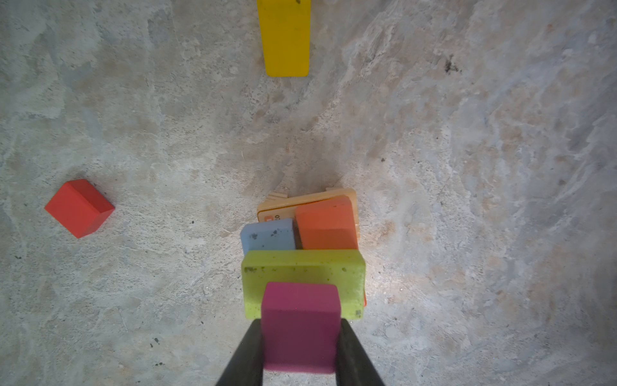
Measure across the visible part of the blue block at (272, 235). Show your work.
Physical span ≈ 2.9 cm
Edge pixels: (241, 240), (294, 233)
Span in pixels = √((294 - 241)² + (240 - 233)²) = 53 px
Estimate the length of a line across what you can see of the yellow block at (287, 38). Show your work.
Physical span ≈ 2.9 cm
Edge pixels: (261, 38), (309, 38)
Span in pixels = 309 - 261 = 48 px
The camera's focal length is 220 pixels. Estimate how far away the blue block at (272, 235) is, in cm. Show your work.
Distance = focal length · physical span / span in pixels = 220 · 2.9 / 53 = 12.0 cm
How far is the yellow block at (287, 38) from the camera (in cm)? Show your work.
Distance = focal length · physical span / span in pixels = 220 · 2.9 / 48 = 13.3 cm
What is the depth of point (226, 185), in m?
0.17
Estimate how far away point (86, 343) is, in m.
0.21
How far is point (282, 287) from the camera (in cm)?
9.0
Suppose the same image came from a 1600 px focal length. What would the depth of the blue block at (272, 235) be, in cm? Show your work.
Distance = focal length · physical span / span in pixels = 1600 · 2.9 / 53 = 87.5 cm
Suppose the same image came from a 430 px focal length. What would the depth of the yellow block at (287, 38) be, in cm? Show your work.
Distance = focal length · physical span / span in pixels = 430 · 2.9 / 48 = 26.0 cm
